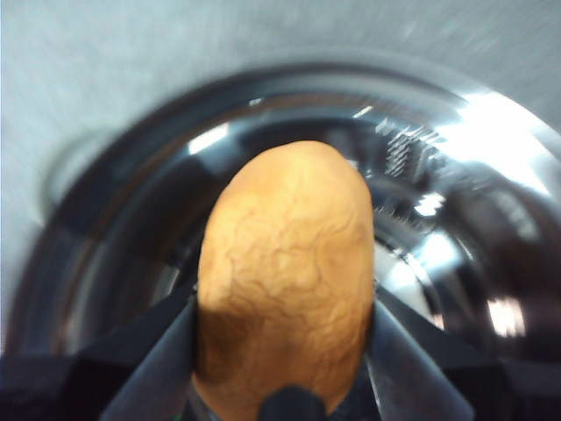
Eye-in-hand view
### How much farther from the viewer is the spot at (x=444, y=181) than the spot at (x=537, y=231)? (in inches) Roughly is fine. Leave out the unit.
1

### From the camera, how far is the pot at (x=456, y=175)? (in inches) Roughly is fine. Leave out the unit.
7

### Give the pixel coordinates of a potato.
(x=285, y=281)

